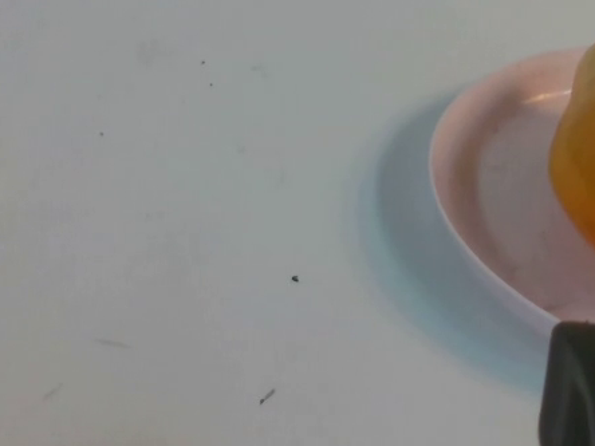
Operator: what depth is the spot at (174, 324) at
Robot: Measured from the camera, the spot at (174, 324) is 282 millimeters away.
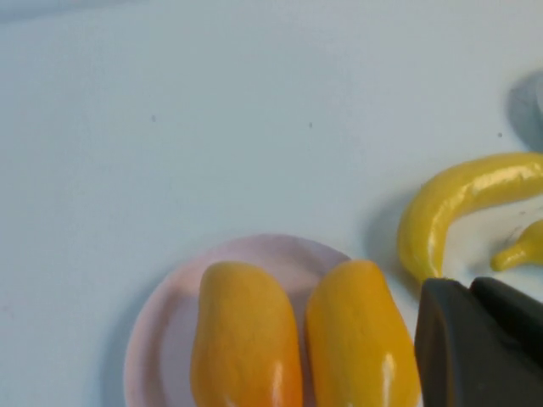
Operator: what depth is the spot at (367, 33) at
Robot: Measured from the camera, the spot at (367, 33) is 660 millimeters away.
